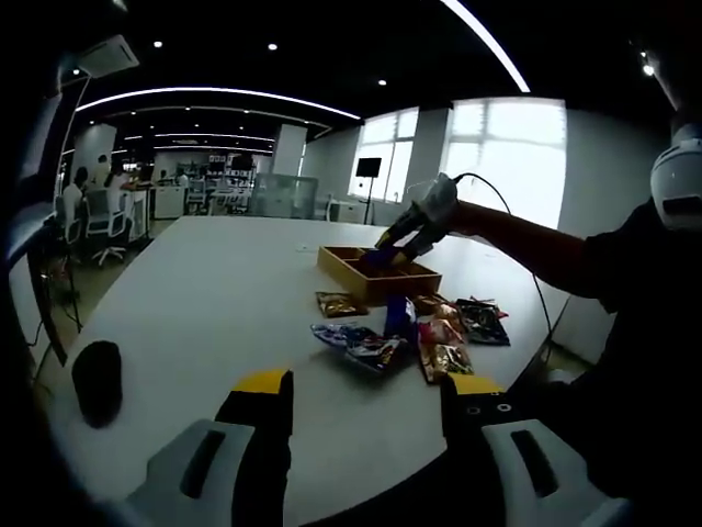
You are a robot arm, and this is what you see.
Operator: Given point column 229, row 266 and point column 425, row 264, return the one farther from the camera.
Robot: point column 425, row 264
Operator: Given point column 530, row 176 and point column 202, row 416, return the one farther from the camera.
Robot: point column 530, row 176
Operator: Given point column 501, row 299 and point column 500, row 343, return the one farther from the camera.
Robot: point column 501, row 299
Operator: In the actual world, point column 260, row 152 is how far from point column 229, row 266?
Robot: 6.051 metres
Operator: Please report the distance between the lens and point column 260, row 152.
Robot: 5.070 metres
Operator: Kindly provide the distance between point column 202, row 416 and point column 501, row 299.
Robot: 0.657 metres
